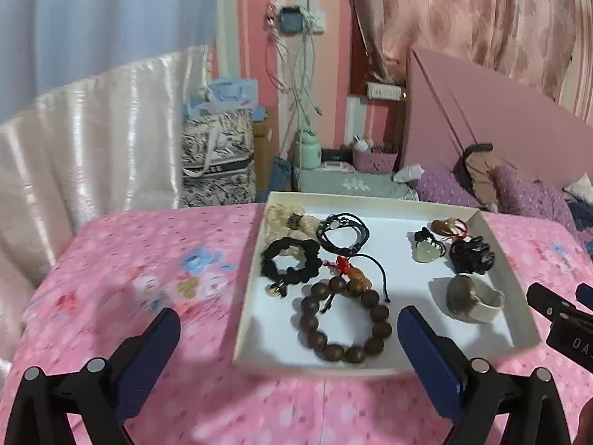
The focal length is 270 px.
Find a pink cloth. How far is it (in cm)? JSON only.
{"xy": [235, 444], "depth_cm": 16.3}
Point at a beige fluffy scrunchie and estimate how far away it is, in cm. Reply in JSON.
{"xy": [283, 220], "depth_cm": 33.5}
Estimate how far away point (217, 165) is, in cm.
71.3
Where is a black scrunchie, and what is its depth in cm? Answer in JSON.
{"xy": [293, 275], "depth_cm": 28.0}
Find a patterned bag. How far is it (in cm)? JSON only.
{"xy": [218, 143], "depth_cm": 68.2}
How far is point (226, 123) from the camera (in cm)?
67.0
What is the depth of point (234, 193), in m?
0.777
